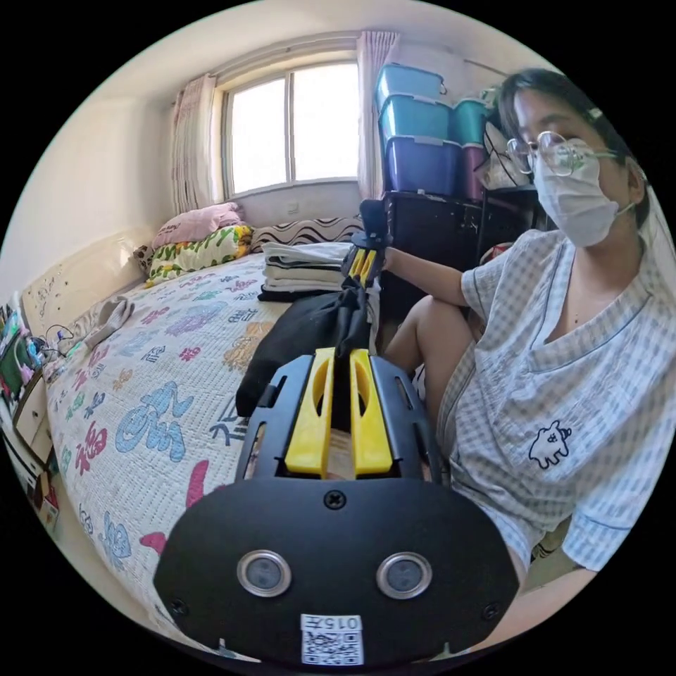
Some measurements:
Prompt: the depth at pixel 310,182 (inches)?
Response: 59 in

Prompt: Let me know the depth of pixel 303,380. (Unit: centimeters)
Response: 9 cm

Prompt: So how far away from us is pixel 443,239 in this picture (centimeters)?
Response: 105 cm

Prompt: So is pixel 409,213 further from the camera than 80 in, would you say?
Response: No

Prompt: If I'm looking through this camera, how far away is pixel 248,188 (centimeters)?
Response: 171 cm

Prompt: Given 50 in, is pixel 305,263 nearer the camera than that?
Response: Yes

